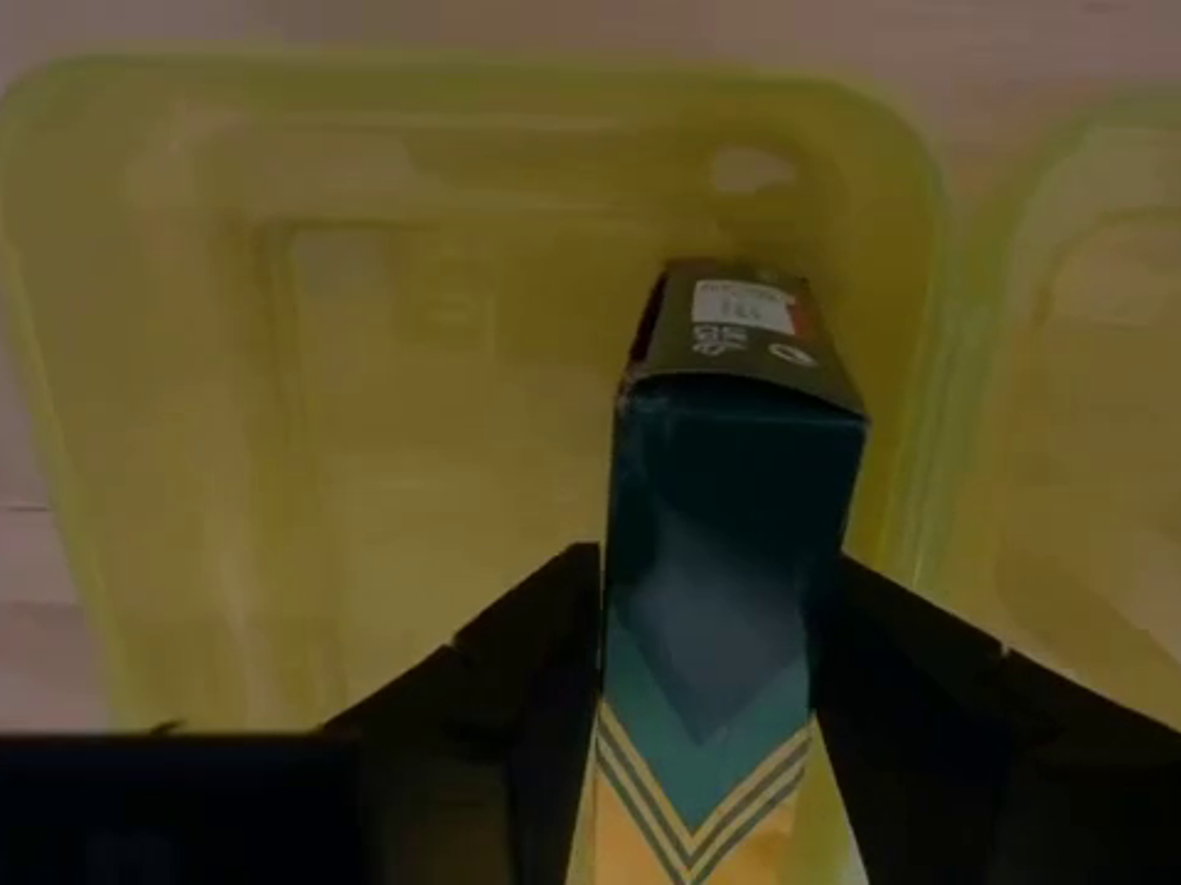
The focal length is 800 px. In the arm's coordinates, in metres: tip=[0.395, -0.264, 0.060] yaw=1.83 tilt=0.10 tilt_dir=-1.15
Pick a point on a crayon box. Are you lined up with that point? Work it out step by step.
Crayon box: at (724, 495)
Going straight down, the gripper lands at: (716, 589)
Gap right in the image ≈ 0.001 m
Gap up in the image ≈ 0.023 m
Image right, in the arm's axes = (cos(yaw), sin(yaw)) = (cos(1.83), sin(1.83)) = (-0.256, 0.967)
Image up, in the arm's axes = (-sin(yaw), cos(yaw)) = (-0.967, -0.256)
Move = gap right · image right + gap up · image up = 0.001 · (-0.256, 0.967) + 0.023 · (-0.967, -0.256) = (-0.022, -0.005) m
Target = tip + move = (0.395, -0.264) + (-0.022, -0.005) = (0.373, -0.269) m
Distance to move = √((-0.022)² + (-0.005)²) = 0.023 m
Lined up (within 0.02 m)? 0.023 ≥ 0.02, so no
